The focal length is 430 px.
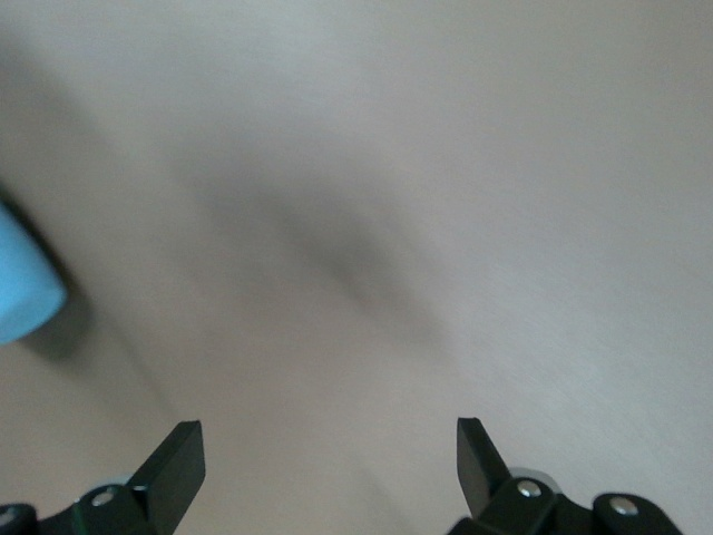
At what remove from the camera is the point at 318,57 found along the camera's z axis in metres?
0.273

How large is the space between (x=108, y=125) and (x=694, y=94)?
1.202 ft

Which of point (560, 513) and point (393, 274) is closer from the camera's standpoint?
point (560, 513)

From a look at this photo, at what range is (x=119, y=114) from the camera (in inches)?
11.51

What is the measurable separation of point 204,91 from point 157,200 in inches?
3.10

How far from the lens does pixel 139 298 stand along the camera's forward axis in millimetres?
296

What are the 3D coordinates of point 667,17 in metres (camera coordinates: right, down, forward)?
(0.175, -0.143, 0.243)

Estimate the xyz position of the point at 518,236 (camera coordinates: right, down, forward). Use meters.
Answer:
(0.096, -0.019, 0.259)

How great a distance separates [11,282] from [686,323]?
396 millimetres

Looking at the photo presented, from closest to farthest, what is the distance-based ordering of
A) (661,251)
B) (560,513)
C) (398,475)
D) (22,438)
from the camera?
(560,513) → (661,251) → (398,475) → (22,438)

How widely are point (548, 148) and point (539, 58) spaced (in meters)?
0.054

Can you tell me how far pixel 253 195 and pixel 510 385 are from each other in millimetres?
201

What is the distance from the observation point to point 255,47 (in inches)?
10.97

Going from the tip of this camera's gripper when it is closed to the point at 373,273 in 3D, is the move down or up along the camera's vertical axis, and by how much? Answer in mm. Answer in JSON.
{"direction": "up", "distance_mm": 57}

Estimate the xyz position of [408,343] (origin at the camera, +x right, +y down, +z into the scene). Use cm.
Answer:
(3.1, 4.7, 27.0)

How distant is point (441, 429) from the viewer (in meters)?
0.269

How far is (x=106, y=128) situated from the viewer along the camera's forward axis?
29.4 cm

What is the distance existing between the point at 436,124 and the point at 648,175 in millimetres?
126

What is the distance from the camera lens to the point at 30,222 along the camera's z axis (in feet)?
0.998

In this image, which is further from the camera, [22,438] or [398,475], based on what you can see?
[22,438]

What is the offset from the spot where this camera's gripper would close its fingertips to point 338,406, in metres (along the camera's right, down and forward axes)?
(-0.003, 0.029, 0.114)

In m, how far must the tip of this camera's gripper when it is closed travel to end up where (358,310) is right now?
0.116

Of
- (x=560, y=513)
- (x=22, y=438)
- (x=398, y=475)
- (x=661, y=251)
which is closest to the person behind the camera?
(x=560, y=513)

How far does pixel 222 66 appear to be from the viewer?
11.10 inches

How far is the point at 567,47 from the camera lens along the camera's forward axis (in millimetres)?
251

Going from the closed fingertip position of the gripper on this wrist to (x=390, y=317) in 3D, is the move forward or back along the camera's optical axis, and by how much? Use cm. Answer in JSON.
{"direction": "forward", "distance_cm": 10.8}
